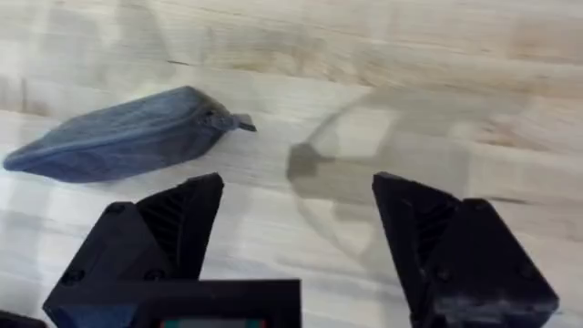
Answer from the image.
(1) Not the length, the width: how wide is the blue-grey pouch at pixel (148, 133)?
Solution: 8.0 cm
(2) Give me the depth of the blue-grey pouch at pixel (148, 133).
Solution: 32.7 cm
